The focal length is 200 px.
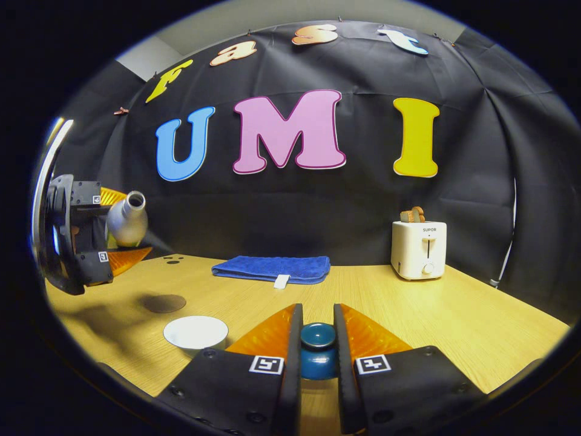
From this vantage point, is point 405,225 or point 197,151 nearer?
point 405,225

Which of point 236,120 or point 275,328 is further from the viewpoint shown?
point 236,120

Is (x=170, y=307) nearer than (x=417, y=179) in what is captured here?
Yes

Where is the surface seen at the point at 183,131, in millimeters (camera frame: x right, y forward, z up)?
(-494, 690, 437)

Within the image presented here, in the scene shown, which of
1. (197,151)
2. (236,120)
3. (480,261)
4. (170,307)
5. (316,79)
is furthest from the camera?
(197,151)

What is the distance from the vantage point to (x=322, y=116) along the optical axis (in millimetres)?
558

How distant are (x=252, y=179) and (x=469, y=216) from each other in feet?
2.581

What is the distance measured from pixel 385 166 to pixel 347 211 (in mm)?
213

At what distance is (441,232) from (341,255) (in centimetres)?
37.1

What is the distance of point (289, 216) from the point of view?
26.53 inches

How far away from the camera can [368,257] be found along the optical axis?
25.18 inches

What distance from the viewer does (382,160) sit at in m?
0.545

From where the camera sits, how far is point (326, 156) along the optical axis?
1.934 ft

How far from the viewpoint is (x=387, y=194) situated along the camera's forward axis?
0.574 m

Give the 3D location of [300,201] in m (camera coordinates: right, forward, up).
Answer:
(0.033, 0.654, 0.064)

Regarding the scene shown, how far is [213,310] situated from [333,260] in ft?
1.546

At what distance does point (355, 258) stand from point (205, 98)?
993 millimetres

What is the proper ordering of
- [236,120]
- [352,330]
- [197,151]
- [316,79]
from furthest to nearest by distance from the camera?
[197,151], [236,120], [316,79], [352,330]

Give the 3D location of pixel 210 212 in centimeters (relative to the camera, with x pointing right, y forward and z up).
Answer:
(-32.8, 74.2, 2.5)

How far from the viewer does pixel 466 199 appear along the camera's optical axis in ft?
1.470

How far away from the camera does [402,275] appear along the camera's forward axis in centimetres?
43.1

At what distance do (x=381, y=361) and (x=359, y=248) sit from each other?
628 millimetres

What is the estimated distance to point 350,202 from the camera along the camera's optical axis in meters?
0.615
